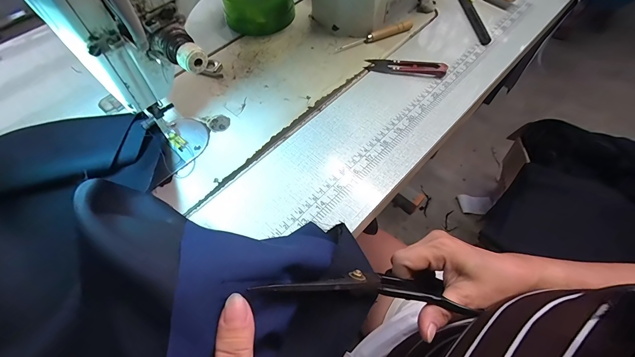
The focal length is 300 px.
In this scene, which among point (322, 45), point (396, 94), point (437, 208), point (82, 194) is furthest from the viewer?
point (437, 208)

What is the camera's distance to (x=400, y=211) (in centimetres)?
111.1

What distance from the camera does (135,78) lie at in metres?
0.237

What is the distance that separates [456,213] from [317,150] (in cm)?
94.8

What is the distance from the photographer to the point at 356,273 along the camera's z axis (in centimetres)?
23.7

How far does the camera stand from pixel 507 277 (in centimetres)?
25.9

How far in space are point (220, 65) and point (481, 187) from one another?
109.9 cm

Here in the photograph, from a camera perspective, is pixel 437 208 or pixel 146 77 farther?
pixel 437 208

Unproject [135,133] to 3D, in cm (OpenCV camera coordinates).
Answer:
(-19.1, -4.7, 31.6)

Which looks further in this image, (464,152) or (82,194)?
(464,152)

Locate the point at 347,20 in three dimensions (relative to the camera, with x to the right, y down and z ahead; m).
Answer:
(0.040, -0.212, 0.403)

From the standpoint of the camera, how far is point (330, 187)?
30.7cm

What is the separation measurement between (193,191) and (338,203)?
0.481 feet

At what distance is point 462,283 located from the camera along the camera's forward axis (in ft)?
0.842

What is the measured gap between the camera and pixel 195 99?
0.369 metres

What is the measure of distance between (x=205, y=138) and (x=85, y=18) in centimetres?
16.7

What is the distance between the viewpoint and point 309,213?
293 mm

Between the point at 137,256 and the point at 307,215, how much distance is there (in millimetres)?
151

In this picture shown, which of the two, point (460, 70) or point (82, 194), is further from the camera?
point (460, 70)

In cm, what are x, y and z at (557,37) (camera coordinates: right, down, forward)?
(121.2, -71.2, 151.9)

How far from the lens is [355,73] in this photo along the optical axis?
15.25 inches

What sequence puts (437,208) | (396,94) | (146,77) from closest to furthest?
(146,77), (396,94), (437,208)

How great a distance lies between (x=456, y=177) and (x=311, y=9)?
953 mm
